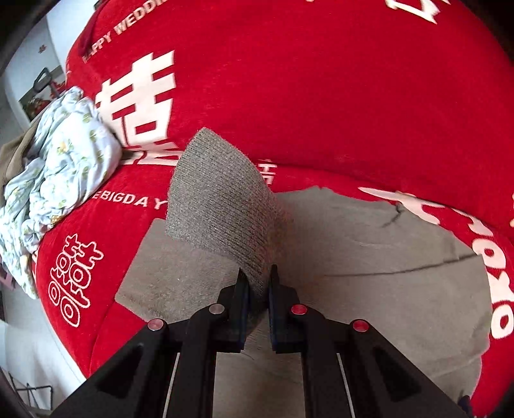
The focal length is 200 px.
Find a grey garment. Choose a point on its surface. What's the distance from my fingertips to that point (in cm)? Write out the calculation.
Where the fingertips would meet: at (258, 271), depth: about 13.1 cm
Grey garment: at (222, 208), depth: about 8.5 cm
Forward = object depth - fingertip depth = 8.5 - 13.1 = -4.6 cm
Right of the fingertips: about -1.6 cm
Down from the fingertips: about -4.0 cm
Distance = sqrt(forward^2 + right^2 + down^2) = sqrt((-4.6)^2 + (-1.6)^2 + (-4.0)^2) = 6.3 cm
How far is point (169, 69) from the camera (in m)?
0.27
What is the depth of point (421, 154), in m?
0.19
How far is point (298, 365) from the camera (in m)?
0.15
